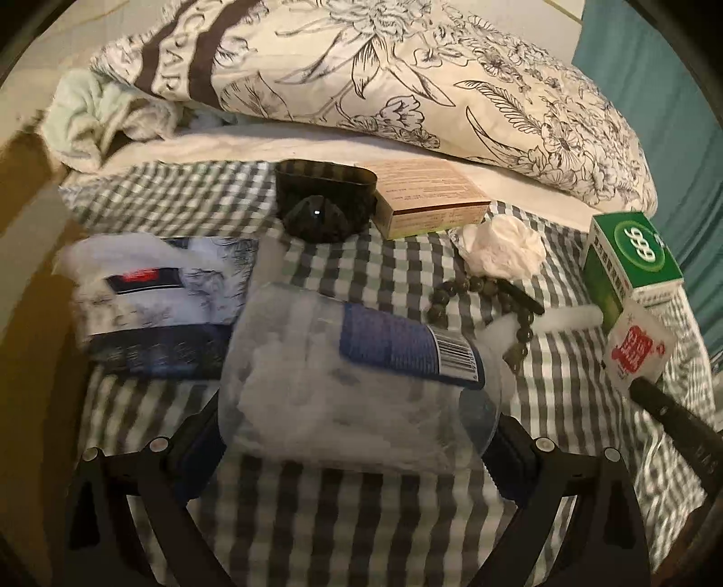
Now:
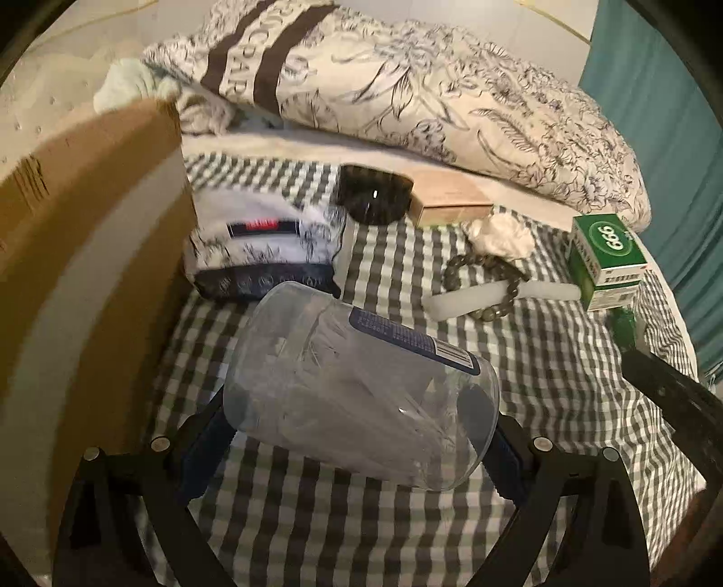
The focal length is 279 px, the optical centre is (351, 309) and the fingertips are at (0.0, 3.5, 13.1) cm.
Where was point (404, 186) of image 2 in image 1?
[364, 184]
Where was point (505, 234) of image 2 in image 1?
[510, 244]
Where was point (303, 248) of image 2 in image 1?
[197, 306]
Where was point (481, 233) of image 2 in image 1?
[476, 245]
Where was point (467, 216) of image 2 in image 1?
[456, 219]
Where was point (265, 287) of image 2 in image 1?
[159, 361]
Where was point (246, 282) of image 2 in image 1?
[139, 354]
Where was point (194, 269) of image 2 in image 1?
[85, 334]
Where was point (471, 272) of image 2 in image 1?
[463, 303]
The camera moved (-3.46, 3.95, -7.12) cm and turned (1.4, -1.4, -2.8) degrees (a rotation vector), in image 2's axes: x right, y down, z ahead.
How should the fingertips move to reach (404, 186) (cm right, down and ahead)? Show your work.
Match in image 1: (364, 184)
Lens distortion: too large to triangulate
Estimated depth ≈ 24.8 cm
Right of the camera ≈ 5.2 cm
Down from the camera ≈ -11.9 cm
Offset = (right, down, depth) − fingertips = (5.2, -11.9, 24.8) − (0.0, 3.5, 13.1) = (5.2, -15.4, 11.7) cm
Is that point where the fingertips would close? no
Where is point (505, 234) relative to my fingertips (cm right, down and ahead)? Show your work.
Match in image 1: (510, 244)
Lens distortion: too large to triangulate
Estimated depth ≈ 24.1 cm
Right of the camera ≈ 15.5 cm
Down from the camera ≈ -7.5 cm
Offset = (right, down, depth) − fingertips = (15.5, -7.5, 24.1) − (0.0, 3.5, 13.1) = (15.5, -11.0, 11.0) cm
Is that point where the fingertips would close? no
